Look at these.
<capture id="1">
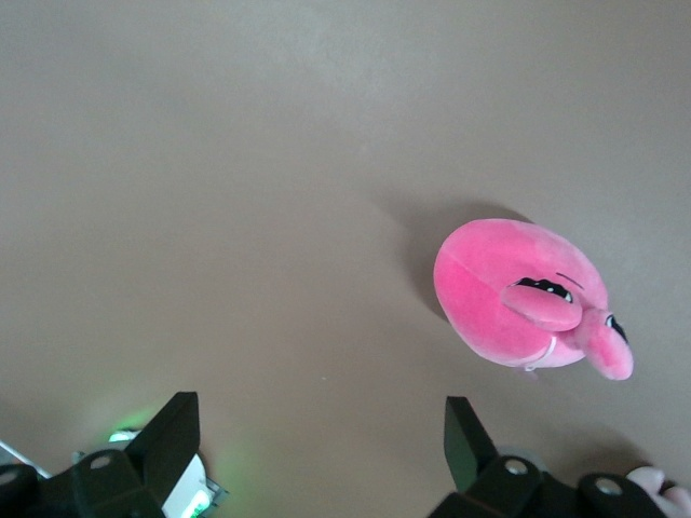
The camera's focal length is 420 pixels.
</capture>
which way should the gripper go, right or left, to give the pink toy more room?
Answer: Left
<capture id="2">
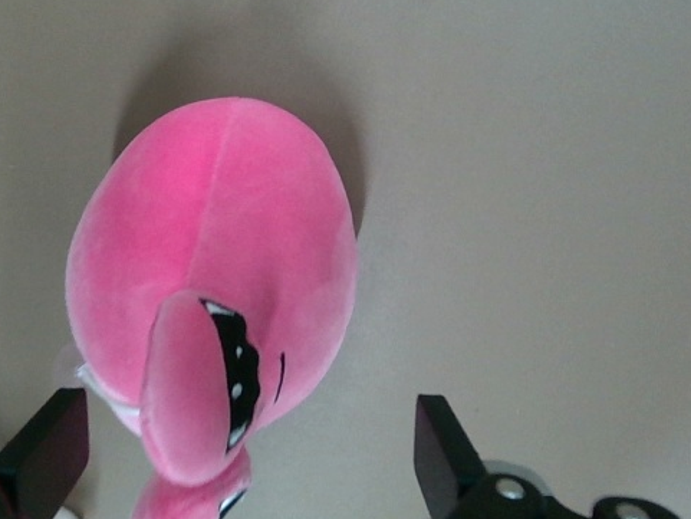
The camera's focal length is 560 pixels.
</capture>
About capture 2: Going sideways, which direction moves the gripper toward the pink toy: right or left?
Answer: Left
